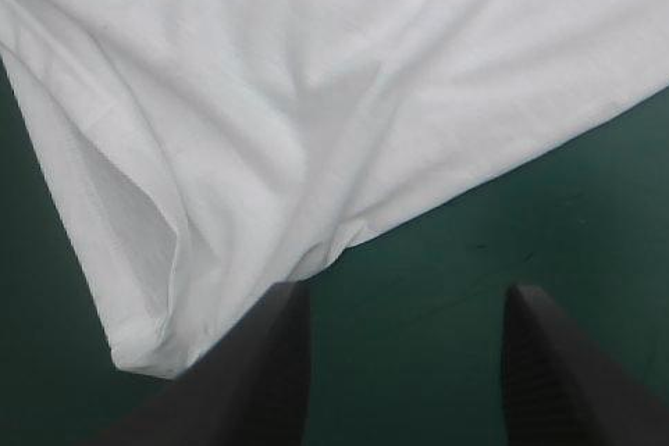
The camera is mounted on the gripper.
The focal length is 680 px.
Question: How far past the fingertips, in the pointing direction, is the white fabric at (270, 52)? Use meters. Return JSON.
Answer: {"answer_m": 0.186}

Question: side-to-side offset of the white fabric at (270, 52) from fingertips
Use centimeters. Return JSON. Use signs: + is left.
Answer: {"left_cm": 5.6}

